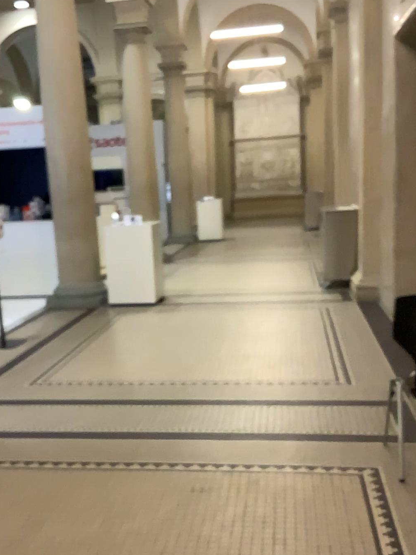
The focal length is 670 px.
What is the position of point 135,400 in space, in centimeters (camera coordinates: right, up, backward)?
(-50, -84, -451)

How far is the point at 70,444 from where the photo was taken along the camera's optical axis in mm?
3798

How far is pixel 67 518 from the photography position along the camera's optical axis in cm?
293

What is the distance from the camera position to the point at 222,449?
11.9ft

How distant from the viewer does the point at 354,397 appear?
4347 mm

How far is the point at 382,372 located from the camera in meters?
4.85

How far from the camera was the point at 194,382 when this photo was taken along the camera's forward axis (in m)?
4.79

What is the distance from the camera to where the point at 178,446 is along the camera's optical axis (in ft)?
12.1

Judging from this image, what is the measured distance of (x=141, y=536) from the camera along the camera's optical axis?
2.75m

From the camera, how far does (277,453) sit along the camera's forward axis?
3.56 meters

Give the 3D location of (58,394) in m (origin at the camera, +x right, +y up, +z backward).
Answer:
(-1.06, -0.83, -4.65)
